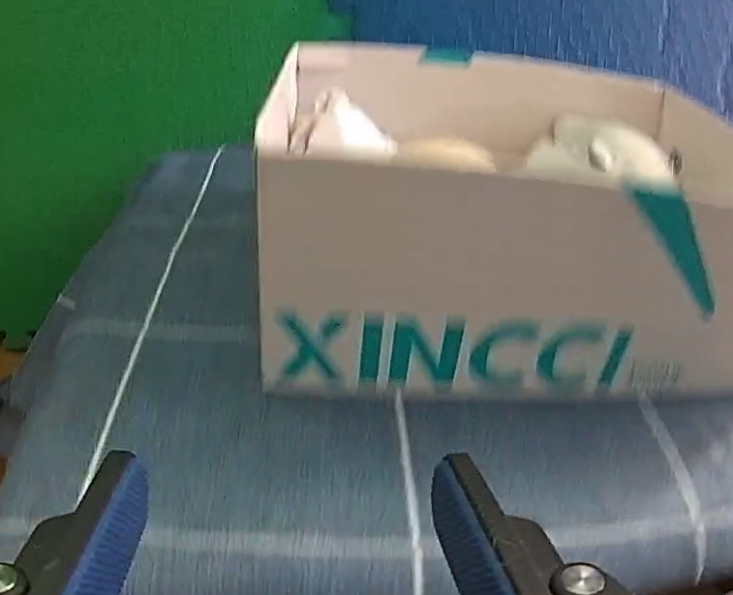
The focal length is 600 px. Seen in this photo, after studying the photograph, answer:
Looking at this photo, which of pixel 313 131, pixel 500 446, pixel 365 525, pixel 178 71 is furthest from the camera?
pixel 178 71

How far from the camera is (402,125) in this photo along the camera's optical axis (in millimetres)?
413

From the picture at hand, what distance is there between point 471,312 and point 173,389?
0.134 m

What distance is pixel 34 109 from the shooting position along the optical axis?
52.0cm

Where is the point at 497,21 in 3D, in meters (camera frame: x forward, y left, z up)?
(0.547, -0.138, 0.275)

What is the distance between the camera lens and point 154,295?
317mm

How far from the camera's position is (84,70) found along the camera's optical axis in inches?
20.18

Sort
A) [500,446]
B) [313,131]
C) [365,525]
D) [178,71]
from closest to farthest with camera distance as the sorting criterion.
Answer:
[365,525]
[500,446]
[313,131]
[178,71]

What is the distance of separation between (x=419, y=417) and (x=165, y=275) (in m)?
0.174

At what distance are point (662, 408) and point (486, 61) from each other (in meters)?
0.261

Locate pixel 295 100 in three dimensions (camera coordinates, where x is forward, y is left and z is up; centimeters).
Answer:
(37.4, 4.4, 12.9)

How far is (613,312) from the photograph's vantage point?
0.244 metres

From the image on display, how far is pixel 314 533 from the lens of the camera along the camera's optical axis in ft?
0.660

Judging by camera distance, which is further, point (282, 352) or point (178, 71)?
point (178, 71)

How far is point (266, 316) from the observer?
24.3cm

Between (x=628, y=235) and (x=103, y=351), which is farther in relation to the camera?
(x=103, y=351)

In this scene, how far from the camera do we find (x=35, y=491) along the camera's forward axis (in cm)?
19.8

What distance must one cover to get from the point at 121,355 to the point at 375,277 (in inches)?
5.23

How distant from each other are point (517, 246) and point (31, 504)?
8.34 inches

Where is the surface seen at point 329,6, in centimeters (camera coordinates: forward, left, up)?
(52.3, 2.9, 27.8)

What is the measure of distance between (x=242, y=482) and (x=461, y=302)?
0.111 m

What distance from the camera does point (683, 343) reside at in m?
0.257

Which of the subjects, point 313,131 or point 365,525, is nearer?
point 365,525
